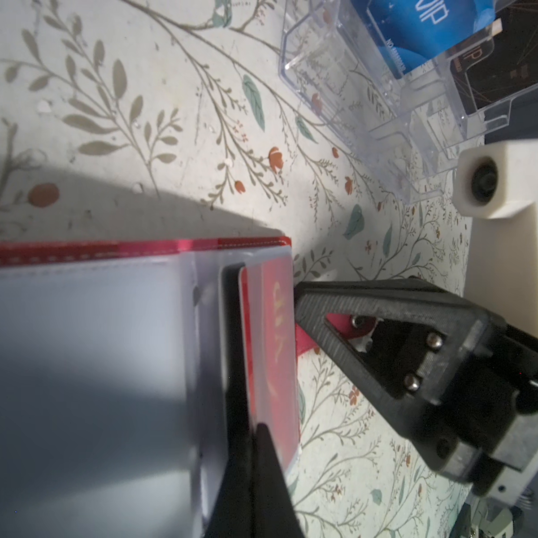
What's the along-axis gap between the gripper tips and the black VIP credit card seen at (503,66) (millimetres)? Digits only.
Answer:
187
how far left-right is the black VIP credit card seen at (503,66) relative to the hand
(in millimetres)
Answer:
right by 177
